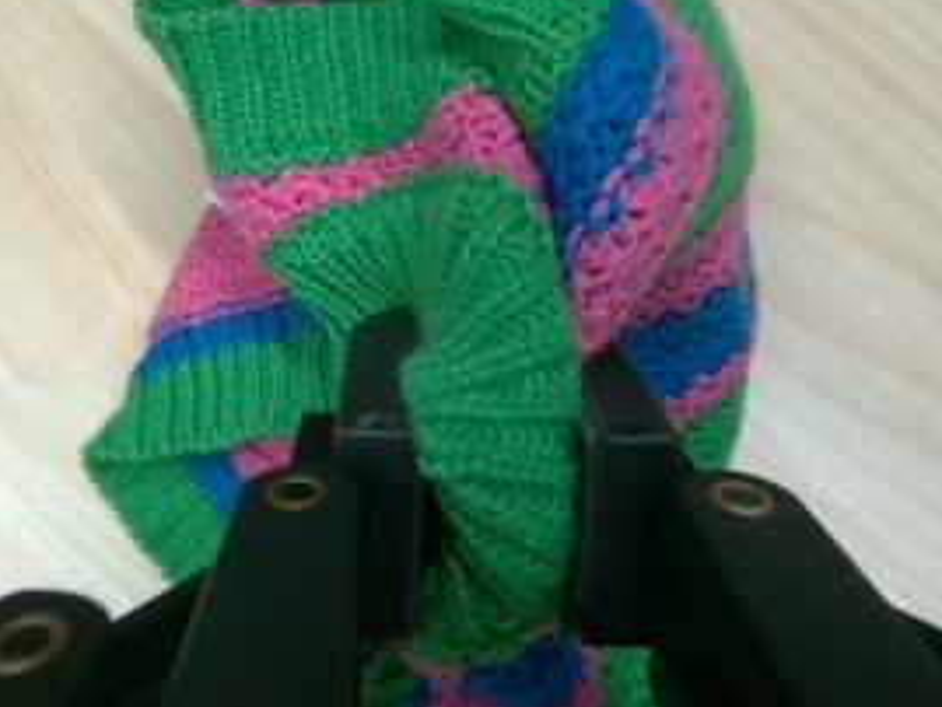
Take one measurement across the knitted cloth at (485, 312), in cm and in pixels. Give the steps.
Real size: about 9.1 cm
Endpoints: (174, 279), (748, 340)
Size in the image = sqrt((748 - 174)^2 + (340 - 279)^2) = 577 px
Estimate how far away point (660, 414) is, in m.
0.08
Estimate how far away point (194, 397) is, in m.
0.12
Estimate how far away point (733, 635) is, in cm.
5.7
